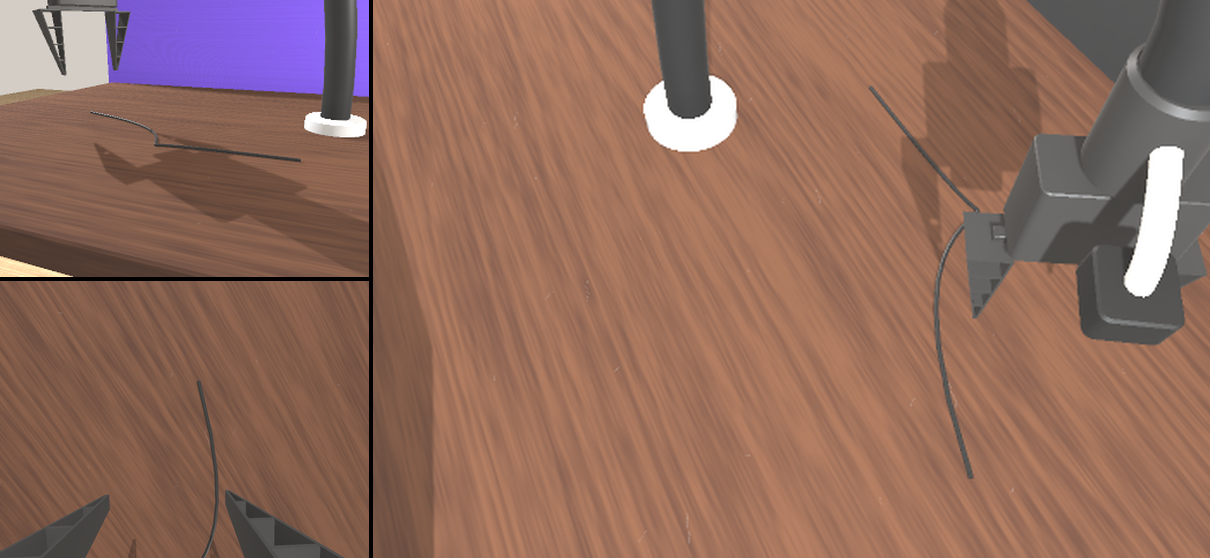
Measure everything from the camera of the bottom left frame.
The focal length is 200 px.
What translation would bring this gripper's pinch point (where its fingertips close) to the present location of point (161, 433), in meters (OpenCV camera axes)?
(-0.014, -0.042, 0.081)

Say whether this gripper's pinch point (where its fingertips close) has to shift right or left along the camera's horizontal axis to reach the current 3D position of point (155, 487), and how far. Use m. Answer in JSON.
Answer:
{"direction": "left", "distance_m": 0.022}

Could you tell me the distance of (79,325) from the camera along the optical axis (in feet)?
0.68

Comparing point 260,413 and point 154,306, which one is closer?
point 154,306

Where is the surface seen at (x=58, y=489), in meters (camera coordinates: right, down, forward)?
(-0.142, 0.079, 0.223)

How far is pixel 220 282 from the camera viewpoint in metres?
0.21

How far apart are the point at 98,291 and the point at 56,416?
0.14 m

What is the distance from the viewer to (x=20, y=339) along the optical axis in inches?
8.02

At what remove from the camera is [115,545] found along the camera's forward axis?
0.23 metres

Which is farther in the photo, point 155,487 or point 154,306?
point 155,487

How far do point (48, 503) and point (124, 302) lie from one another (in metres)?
0.24

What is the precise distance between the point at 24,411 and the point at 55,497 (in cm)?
10.1

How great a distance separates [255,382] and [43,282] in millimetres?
243

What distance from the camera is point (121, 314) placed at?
207mm

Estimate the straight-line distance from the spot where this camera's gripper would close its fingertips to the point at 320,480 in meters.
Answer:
0.20

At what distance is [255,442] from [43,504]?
0.828 feet

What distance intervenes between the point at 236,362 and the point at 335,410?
0.433 feet

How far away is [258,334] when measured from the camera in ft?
0.72

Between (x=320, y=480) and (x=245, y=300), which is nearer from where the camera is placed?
(x=245, y=300)

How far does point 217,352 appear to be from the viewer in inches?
8.56

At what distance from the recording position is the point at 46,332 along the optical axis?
204 mm

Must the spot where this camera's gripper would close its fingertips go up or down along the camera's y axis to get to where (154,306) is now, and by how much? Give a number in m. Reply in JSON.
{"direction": "up", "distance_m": 0.177}

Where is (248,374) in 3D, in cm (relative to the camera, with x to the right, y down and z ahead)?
(7.2, -5.0, 22.2)

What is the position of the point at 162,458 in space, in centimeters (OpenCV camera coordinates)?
(-2.5, 4.5, 22.7)

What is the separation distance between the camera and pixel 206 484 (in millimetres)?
234
